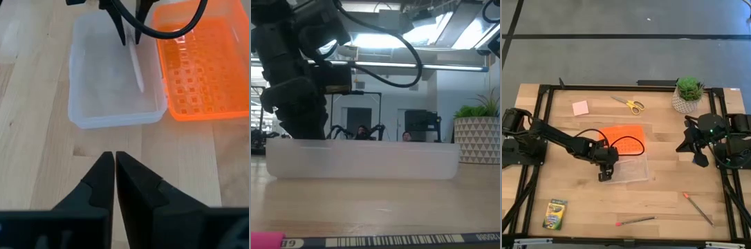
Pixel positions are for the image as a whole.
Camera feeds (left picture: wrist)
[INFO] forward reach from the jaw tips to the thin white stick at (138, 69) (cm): 26.6
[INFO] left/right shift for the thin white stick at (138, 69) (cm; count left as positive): -5.6
